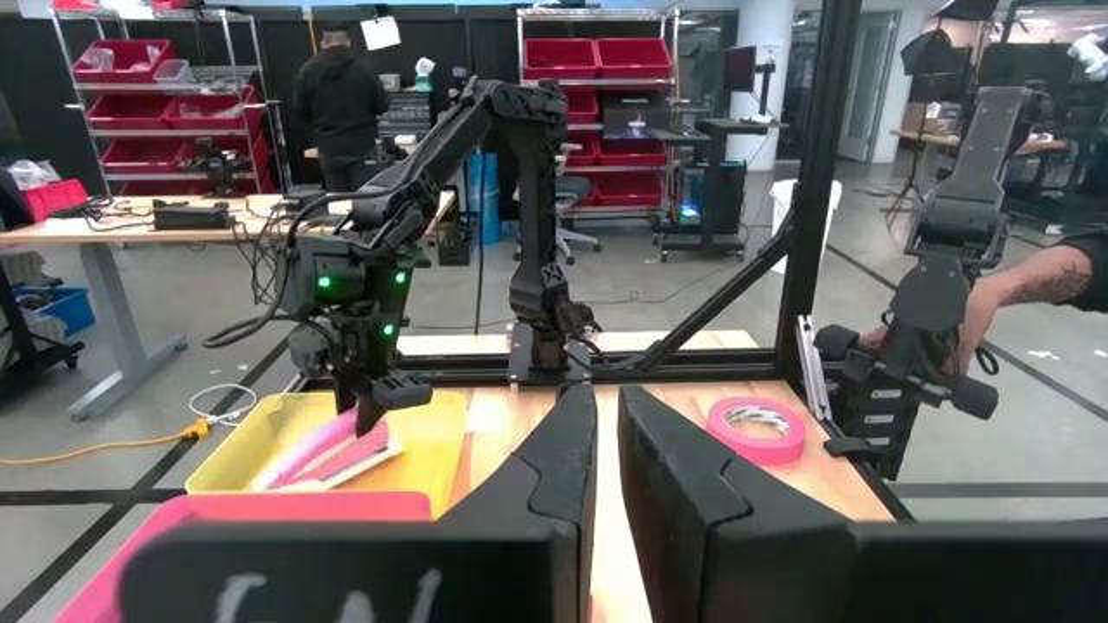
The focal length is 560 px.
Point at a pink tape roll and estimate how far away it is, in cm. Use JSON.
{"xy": [774, 450], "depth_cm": 66.3}
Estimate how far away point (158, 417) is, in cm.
232.7
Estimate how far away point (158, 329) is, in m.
3.081
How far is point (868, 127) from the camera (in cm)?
515.8
